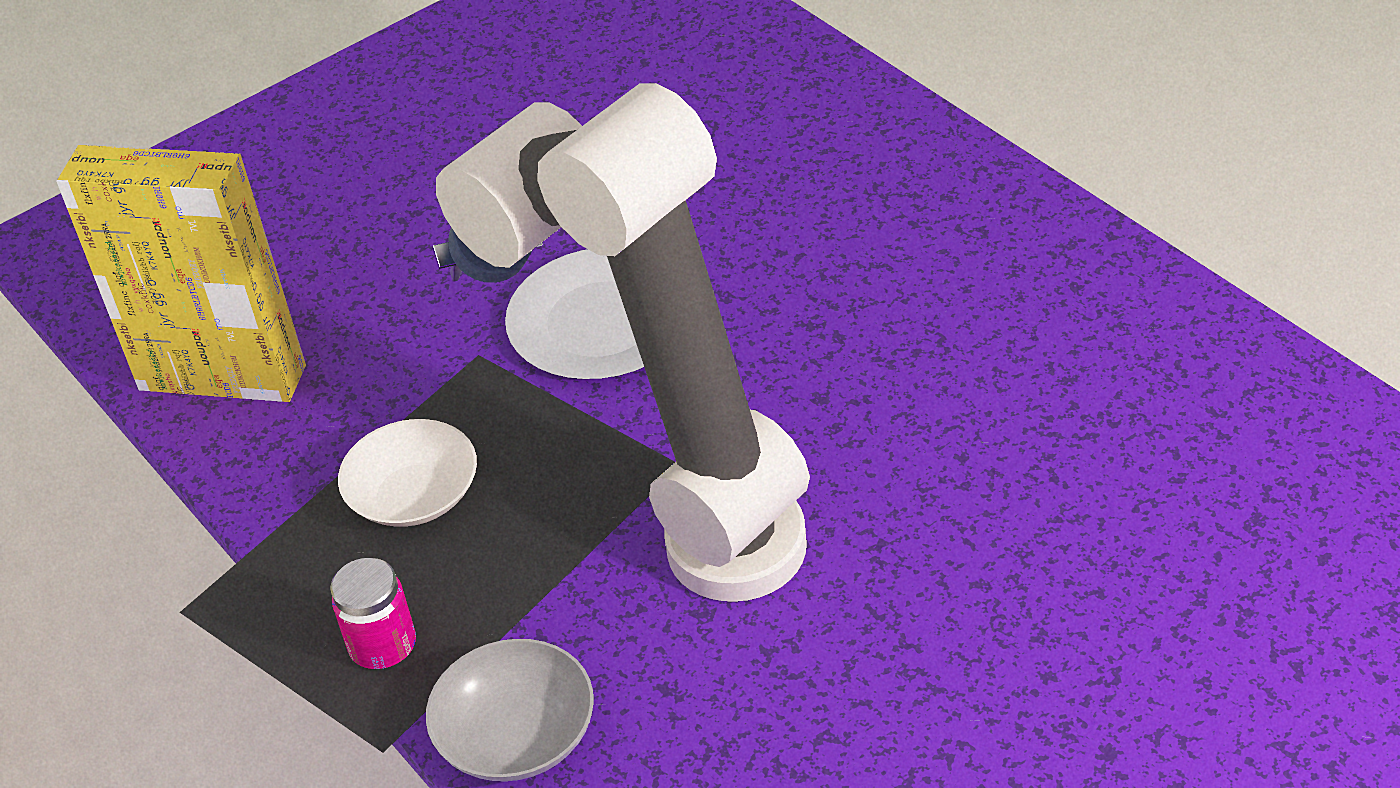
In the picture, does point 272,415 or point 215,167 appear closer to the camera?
point 215,167

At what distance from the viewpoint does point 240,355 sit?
2.226 meters

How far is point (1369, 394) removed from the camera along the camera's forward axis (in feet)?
7.008

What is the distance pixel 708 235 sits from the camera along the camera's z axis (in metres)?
2.392

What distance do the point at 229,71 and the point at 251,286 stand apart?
2.145 m

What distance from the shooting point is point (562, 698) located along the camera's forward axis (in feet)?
6.401

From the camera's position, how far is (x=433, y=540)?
83.13 inches

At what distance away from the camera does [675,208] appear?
70.72 inches

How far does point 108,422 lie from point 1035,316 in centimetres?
183.6

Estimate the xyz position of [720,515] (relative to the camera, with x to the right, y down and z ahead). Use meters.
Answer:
(0.018, 0.110, 1.937)

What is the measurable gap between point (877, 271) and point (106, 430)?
167.0cm

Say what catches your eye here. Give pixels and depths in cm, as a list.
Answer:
- plate [573,319]: 231.0 cm

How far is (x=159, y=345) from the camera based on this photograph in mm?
2239

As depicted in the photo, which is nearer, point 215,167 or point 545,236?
point 545,236

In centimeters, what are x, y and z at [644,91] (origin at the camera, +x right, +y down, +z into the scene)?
(-4.6, -25.2, 178.8)

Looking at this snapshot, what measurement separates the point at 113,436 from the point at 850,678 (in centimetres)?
190.4

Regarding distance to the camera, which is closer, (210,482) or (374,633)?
(374,633)

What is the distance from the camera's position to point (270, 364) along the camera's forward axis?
7.306ft
